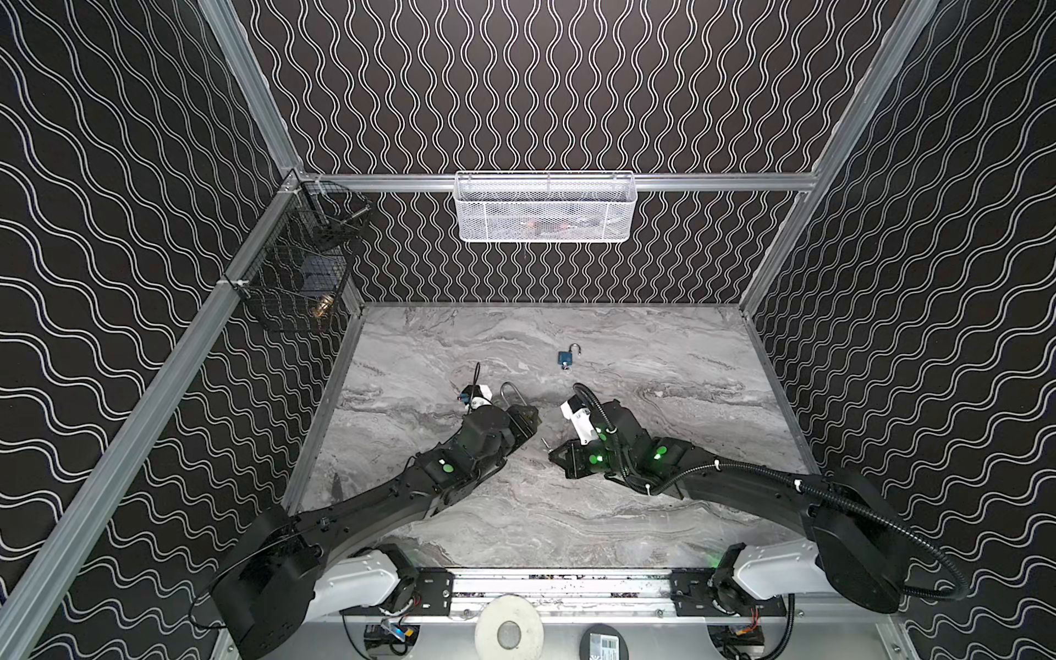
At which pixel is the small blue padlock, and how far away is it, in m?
(565, 359), 1.090 m
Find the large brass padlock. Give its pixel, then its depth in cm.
(501, 396), 105.7 cm
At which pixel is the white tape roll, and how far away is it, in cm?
(516, 609), 73.8 cm
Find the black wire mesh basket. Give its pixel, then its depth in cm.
(297, 280), 93.6 cm
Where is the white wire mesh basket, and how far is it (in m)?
(516, 209), 0.616 m
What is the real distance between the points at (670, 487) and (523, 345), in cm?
62.8
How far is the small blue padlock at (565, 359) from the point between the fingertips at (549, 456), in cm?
33.5
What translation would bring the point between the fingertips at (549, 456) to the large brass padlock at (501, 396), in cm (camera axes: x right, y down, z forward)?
-11.3, -9.0, 24.1
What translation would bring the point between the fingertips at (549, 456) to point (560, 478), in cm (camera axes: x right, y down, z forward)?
2.9, 7.2, 8.8
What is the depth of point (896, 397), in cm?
74.4
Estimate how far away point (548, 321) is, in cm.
119.3
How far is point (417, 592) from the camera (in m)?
0.755
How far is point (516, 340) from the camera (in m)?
1.148
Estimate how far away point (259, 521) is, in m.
0.440
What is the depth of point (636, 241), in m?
1.108
